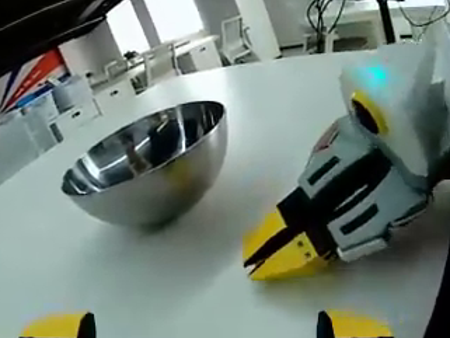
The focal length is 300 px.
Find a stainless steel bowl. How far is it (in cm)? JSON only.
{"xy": [111, 190], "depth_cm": 24.3}
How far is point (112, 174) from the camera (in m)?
0.360
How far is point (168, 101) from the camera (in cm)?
92.1
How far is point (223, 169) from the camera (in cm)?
39.8
